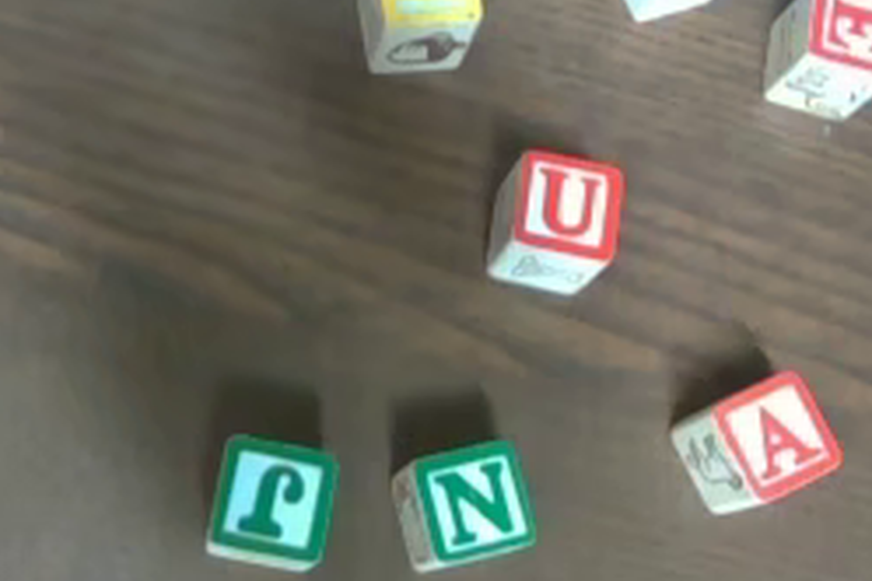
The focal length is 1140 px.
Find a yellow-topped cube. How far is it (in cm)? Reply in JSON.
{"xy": [418, 1], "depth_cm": 34.2}
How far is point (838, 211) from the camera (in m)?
0.37
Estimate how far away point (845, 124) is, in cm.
37.9
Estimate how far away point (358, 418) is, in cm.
34.2
